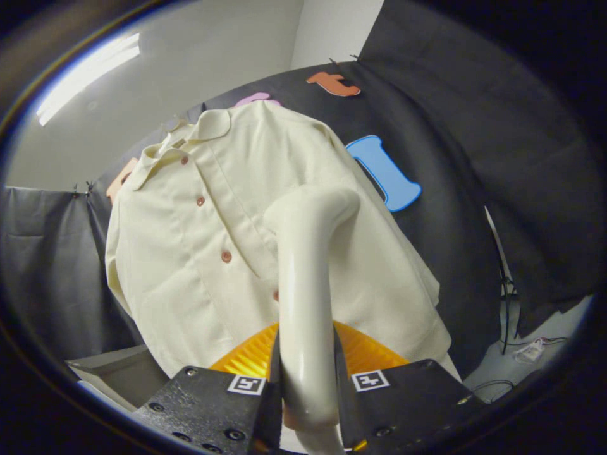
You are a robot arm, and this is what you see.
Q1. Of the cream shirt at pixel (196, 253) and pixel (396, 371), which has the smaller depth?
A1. Pixel (396, 371)

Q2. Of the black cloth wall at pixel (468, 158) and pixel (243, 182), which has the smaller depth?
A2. Pixel (243, 182)

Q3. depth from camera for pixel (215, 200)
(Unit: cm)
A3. 25.4 centimeters

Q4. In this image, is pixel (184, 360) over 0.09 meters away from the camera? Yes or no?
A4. Yes

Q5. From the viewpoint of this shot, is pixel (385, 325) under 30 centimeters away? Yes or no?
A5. Yes

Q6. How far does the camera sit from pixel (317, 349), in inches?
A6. 3.7 inches

